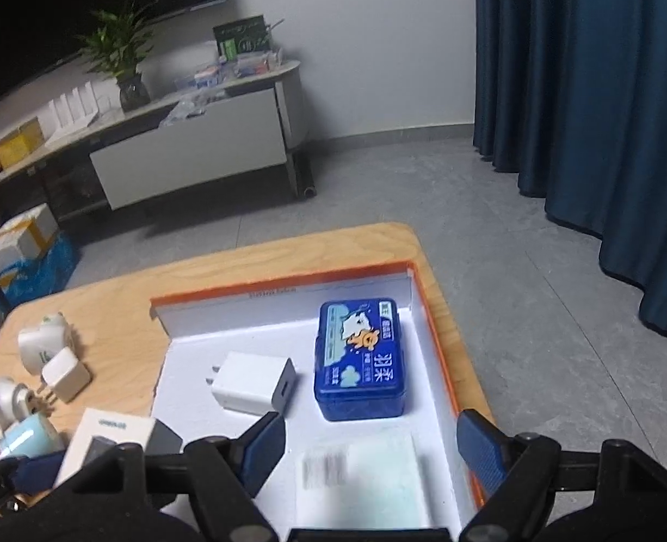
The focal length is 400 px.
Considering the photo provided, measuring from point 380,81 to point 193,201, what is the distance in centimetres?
87.0

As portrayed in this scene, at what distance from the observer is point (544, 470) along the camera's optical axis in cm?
6.9

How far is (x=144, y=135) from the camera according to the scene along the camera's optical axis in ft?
3.502

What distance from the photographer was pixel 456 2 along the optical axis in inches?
49.80

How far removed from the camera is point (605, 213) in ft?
3.049

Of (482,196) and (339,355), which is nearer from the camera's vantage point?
(339,355)

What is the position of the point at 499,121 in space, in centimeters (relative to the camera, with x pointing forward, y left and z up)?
(128.4, -56.8, 54.5)

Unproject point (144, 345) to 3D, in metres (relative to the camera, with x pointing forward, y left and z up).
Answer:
(0.359, 0.185, -0.067)

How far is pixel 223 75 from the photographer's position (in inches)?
47.05

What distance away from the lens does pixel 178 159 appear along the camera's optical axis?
3.715 ft

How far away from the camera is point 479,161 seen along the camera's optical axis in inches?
58.47

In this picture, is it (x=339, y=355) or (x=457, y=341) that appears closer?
(x=339, y=355)

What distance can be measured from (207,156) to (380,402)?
1.075 m

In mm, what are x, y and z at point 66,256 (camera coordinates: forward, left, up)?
(1271, 995, 88)

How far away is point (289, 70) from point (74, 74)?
36.50 inches

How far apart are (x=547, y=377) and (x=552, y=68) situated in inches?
34.80

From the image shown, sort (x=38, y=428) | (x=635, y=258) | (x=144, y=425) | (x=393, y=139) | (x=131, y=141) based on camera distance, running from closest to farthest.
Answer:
1. (x=144, y=425)
2. (x=38, y=428)
3. (x=635, y=258)
4. (x=131, y=141)
5. (x=393, y=139)

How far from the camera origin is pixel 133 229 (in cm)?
144.7

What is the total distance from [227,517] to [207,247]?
48.97 inches

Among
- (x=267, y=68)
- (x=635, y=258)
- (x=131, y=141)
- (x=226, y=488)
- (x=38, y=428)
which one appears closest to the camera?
(x=226, y=488)

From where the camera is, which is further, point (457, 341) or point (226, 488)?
point (457, 341)

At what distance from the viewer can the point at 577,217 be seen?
3.380ft

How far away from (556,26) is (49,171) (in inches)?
67.56
